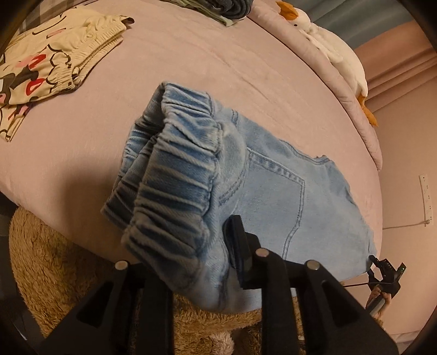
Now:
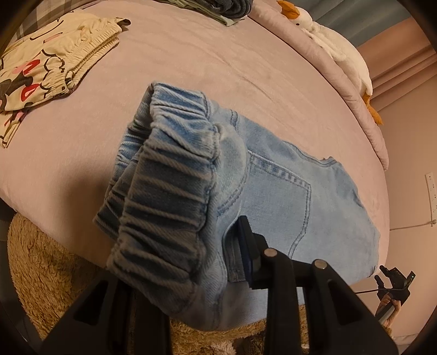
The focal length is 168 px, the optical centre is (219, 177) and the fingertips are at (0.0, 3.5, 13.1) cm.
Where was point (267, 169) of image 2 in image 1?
[265, 165]
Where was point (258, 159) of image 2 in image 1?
[256, 156]
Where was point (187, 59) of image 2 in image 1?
[190, 58]
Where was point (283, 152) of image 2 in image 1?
[280, 150]
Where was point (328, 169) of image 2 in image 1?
[322, 166]
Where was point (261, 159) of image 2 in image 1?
[259, 155]
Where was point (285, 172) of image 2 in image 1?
[281, 168]
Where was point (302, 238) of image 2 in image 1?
[296, 231]
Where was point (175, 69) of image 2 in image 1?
[179, 68]
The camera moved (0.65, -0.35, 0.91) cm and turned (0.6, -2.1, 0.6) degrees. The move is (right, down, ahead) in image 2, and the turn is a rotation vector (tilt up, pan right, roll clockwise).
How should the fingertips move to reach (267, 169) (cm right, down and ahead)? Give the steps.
Same point in image 1: (265, 165)
Lens distortion: small
Corrected for the turn = (265, 165) rotated by (-0.6, 2.1, -0.6) degrees = (272, 166)
Disparity in x = 272 - 267 = 5 px, too small to triangulate
Depth by eye ≈ 16.1 cm
Right of the camera ≈ 4.7 cm
Down from the camera ≈ -0.9 cm
Offset = (right, down, depth) - fingertips = (4.7, -0.9, 16.1) - (0.0, 3.5, 13.1) = (4.7, -4.4, 3.0) cm
Between the fingers? no
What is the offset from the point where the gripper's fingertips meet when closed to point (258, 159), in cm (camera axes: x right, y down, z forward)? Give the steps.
Same point in image 1: (256, 156)
Lens distortion: small
Corrected for the turn = (256, 156) rotated by (-0.6, 2.1, -0.6) degrees = (262, 157)
Disparity in x = 262 - 258 = 4 px, too small to triangulate
Depth by eye ≈ 15.8 cm
Right of the camera = (x - centre x) × depth / focal length = (258 - 219) × 15.8 / 168 = 3.7 cm
Down from the camera = (y - centre y) × depth / focal length = (159 - 177) × 15.8 / 168 = -1.7 cm
Offset = (right, down, depth) - fingertips = (3.7, -1.7, 15.8) - (0.0, 3.5, 13.1) = (3.7, -5.2, 2.7) cm
Between the fingers? no
